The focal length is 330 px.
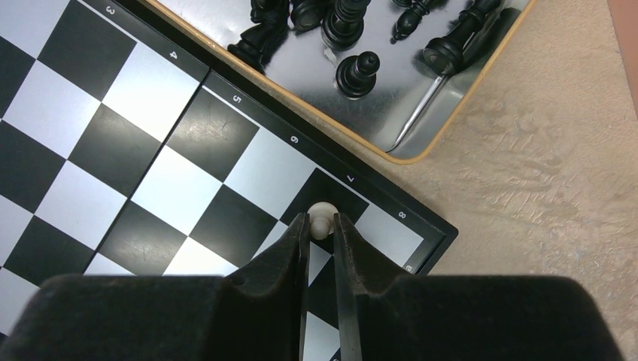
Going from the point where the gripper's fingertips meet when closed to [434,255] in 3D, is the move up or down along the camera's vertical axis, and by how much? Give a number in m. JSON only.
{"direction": "down", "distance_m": 0.020}

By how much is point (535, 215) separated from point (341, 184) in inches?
4.43

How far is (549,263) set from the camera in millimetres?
185

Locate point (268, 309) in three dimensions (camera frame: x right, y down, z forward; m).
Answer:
(-0.008, 0.018, 0.047)

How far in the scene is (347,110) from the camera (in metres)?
0.16

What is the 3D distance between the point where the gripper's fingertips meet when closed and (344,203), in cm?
1.5

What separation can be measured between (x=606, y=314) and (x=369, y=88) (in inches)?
7.65

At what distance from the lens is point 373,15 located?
0.16 m

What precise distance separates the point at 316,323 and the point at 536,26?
7.36 inches

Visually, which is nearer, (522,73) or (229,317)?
(229,317)

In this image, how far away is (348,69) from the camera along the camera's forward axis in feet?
0.47

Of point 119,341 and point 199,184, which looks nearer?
point 119,341

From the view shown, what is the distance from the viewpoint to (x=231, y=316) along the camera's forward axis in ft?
0.12

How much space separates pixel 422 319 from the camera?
0.03 metres

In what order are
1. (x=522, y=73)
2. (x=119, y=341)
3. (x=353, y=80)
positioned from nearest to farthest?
(x=119, y=341) < (x=353, y=80) < (x=522, y=73)

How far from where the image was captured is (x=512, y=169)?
0.572ft

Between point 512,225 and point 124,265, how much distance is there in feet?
0.67

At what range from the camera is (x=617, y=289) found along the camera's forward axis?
0.19 meters

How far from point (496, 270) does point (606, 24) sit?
139mm

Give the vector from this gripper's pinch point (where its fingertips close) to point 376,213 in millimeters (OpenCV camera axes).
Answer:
(27, -2, 9)

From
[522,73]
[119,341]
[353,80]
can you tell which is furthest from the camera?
[522,73]

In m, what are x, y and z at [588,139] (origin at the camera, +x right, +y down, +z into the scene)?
(0.142, -0.025, 0.173)

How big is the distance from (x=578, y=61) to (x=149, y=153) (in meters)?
0.22

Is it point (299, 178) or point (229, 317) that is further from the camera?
point (299, 178)

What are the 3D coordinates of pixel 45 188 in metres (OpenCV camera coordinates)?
(-0.130, 0.001, 0.150)

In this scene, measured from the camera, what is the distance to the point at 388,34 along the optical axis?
158 millimetres

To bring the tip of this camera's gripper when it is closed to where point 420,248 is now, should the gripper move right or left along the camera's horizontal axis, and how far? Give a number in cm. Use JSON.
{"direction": "right", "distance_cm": 4.9}
